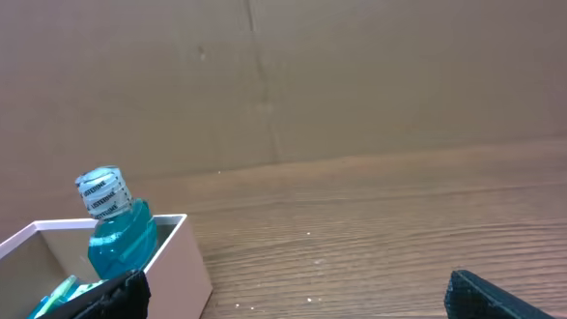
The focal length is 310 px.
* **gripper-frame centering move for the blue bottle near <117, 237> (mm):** left 135 / down 72
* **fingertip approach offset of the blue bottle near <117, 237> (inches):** 4.8
